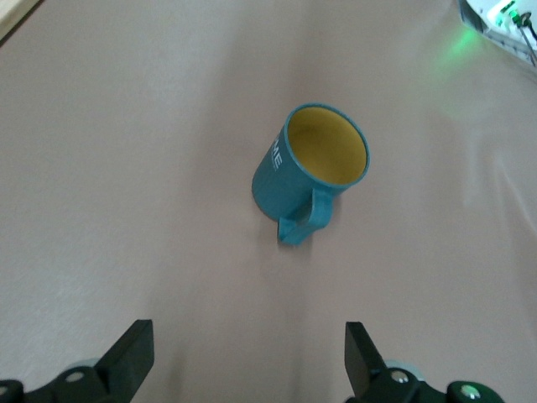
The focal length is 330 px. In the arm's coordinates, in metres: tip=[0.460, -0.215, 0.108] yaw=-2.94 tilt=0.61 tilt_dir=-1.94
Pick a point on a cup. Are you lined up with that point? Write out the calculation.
Cup: pixel (317, 157)
Where the gripper would land if lowered straight down: (212, 335)
Offset right in the image ≈ 0.081 m
Offset up in the image ≈ 0.153 m
Image right, in the arm's axes = (cos(yaw), sin(yaw)) = (cos(-2.94), sin(-2.94)) = (-0.980, -0.200)
Image up, in the arm's axes = (-sin(yaw), cos(yaw)) = (0.200, -0.980)
Move = offset right * image right + offset up * image up = 0.081 * (-0.980, -0.200) + 0.153 * (0.200, -0.980) = (-0.049, -0.166) m
Goal = tip + move = (0.460, -0.215) + (-0.049, -0.166) = (0.411, -0.381) m
Distance to move = sqrt((-0.049)^2 + (-0.166)^2) = 0.173 m
Lined up (within 0.02 m)? 0.173 >= 0.02, so no
